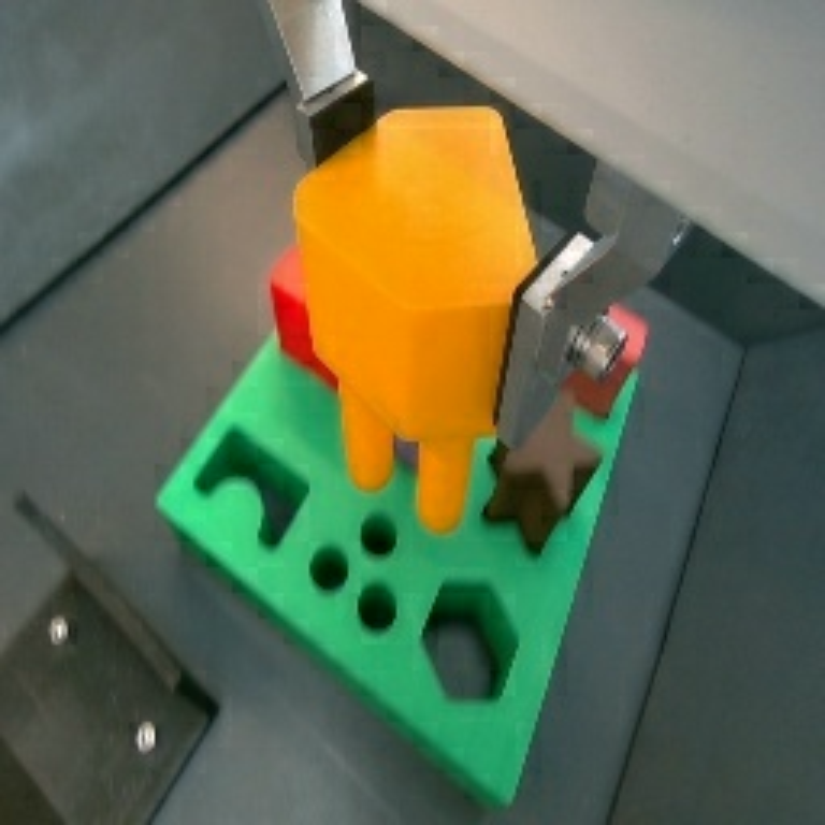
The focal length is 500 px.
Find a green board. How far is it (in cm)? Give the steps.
Position in the image: (349, 575)
Endpoints: (173, 475), (571, 594)
Apparent span = √((571 − 173)² + (594 − 475)²) = 415 px
Real span ≈ 23.9 cm
Depth = focal length × real span ÷ apparent span = 500 × 23.9 ÷ 415 = 28.8 cm
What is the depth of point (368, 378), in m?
0.14
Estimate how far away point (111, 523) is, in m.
0.34
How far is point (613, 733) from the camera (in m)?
0.30
